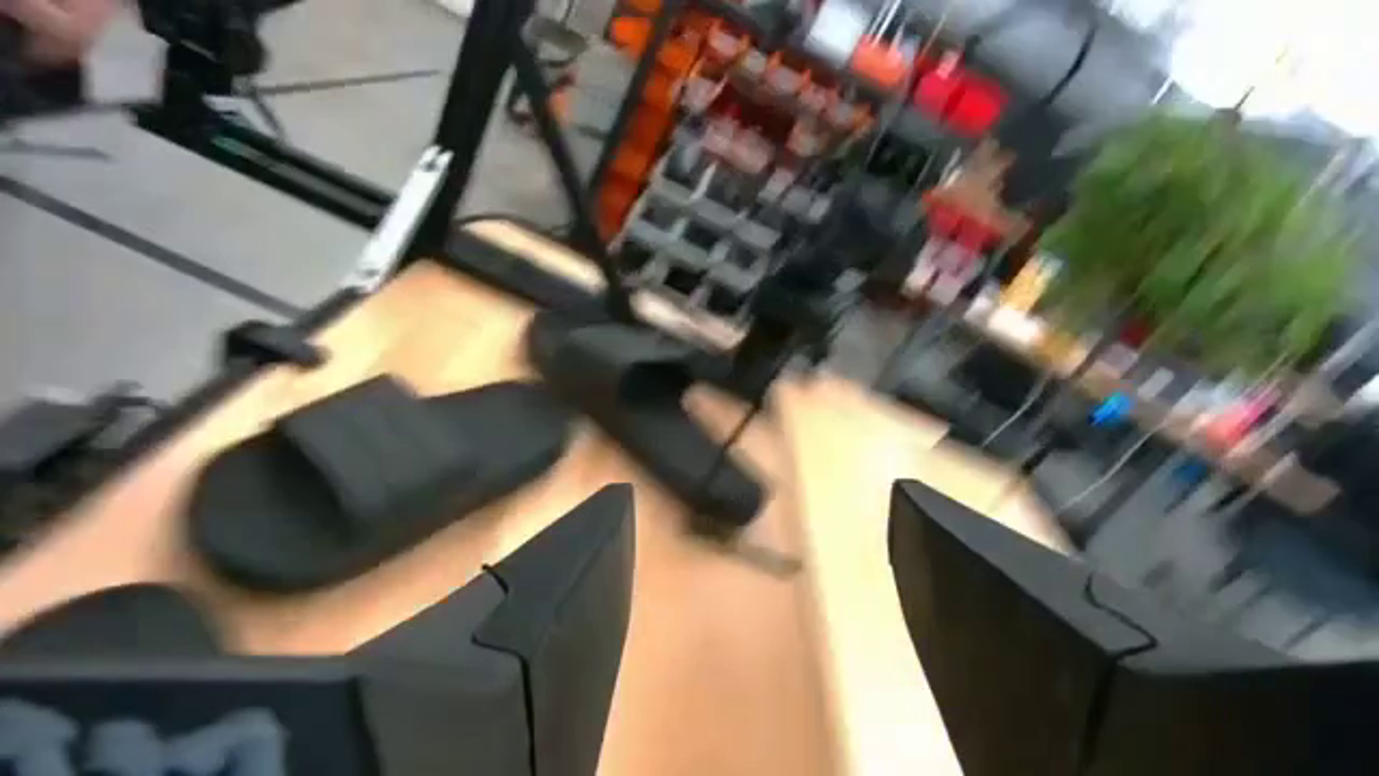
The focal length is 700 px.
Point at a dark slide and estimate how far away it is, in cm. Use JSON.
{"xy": [371, 466], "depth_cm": 35.6}
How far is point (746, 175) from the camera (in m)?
2.14
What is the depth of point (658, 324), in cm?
73.5
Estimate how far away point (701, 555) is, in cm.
49.9
